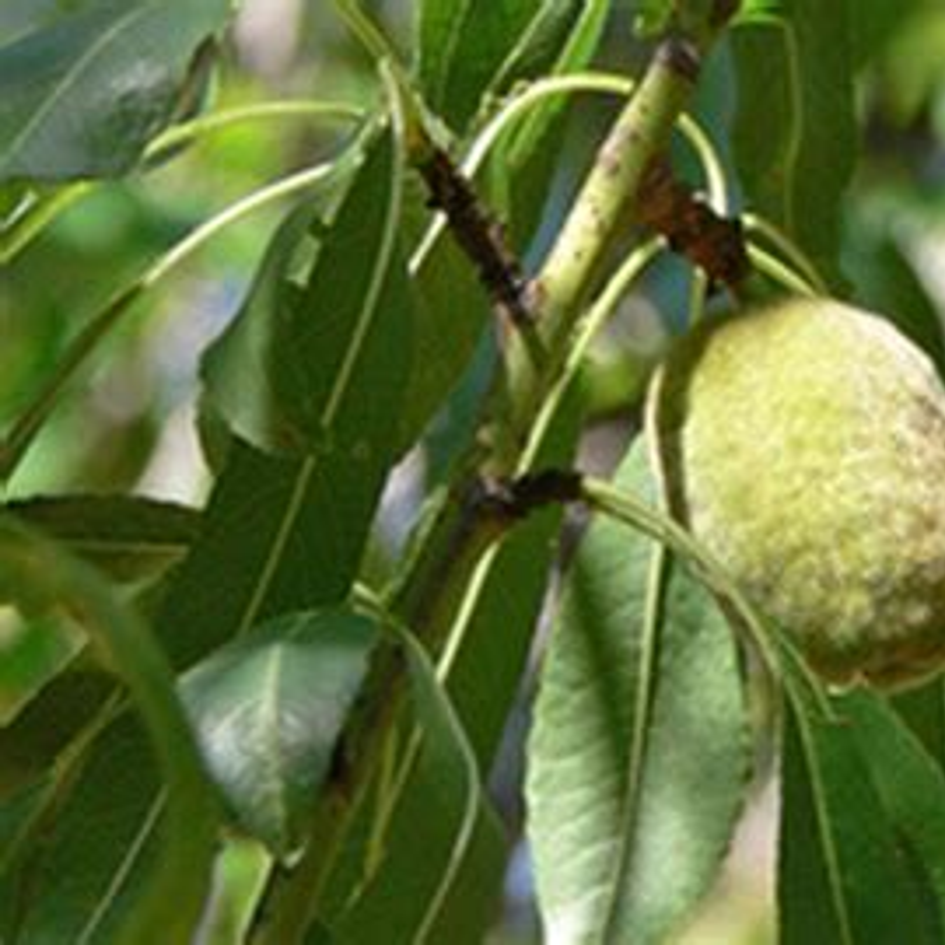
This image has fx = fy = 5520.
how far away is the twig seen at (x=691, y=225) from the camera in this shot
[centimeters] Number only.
50.7
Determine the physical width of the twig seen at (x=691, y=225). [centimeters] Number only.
0.5
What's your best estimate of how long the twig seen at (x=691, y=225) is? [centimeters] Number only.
1.4
